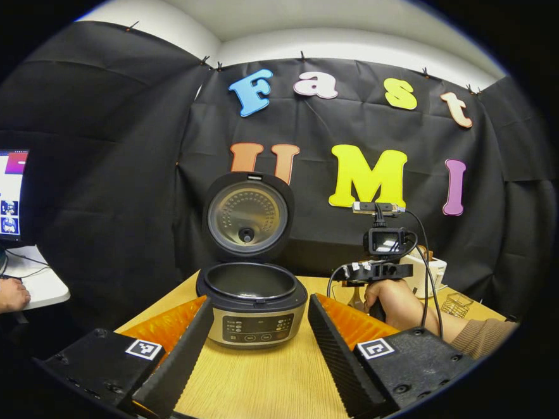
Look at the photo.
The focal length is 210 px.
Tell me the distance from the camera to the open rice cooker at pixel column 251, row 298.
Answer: 27.7 cm
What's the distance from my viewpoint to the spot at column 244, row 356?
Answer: 26.0 cm
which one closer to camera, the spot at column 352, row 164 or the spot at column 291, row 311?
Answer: the spot at column 291, row 311
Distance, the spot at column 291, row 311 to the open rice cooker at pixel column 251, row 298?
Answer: 6.7 cm
